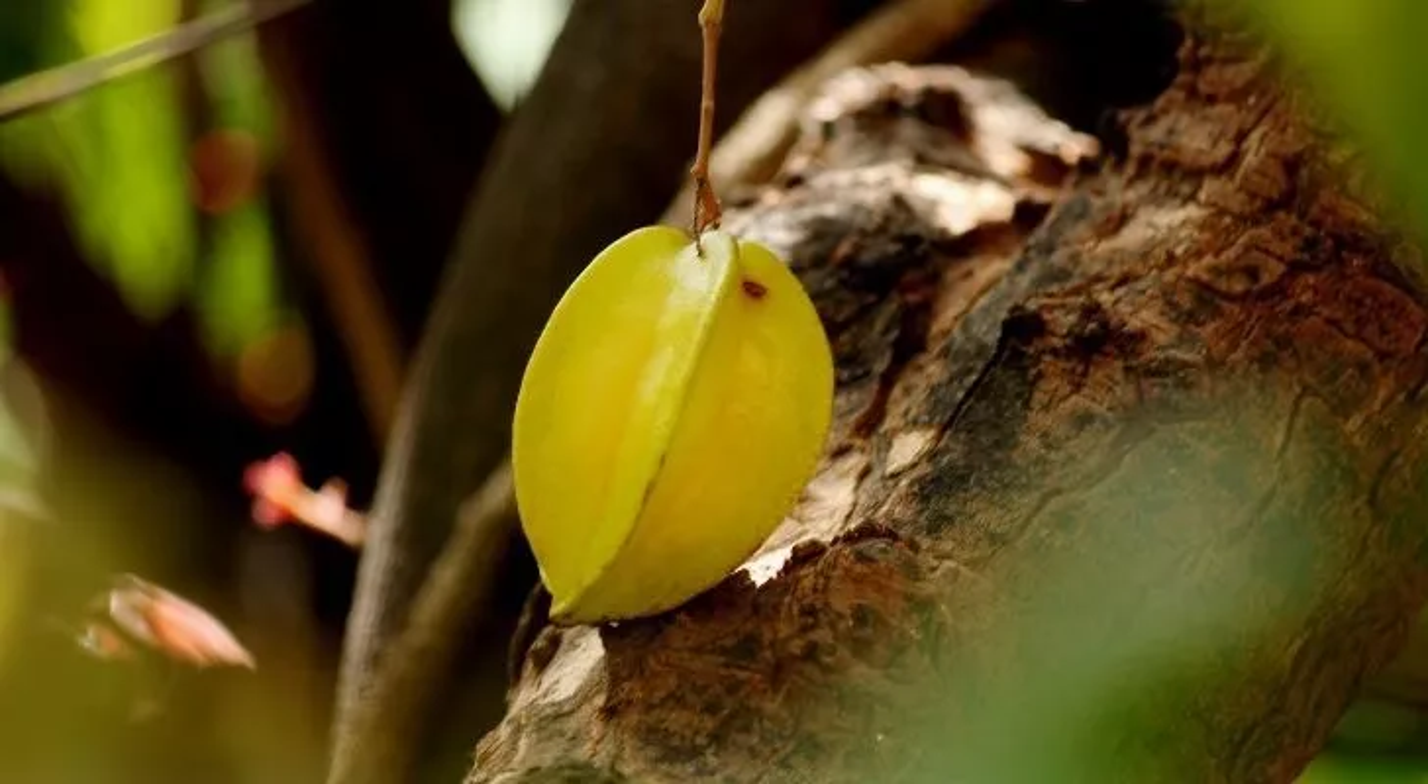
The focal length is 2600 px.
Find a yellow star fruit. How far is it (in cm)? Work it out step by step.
Pixel: (665, 420)
Edge pixels: (583, 620), (744, 244)
Size in the image = √((744 - 583)² + (620 - 244)²) = 409 px
Physical size ≈ 8.5 cm
Depth = focal length · physical size / size in the image = 2600 · 8.5 / 409 = 54.0 cm
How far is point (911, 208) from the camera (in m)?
0.67
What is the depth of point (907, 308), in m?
0.64
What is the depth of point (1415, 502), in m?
0.57
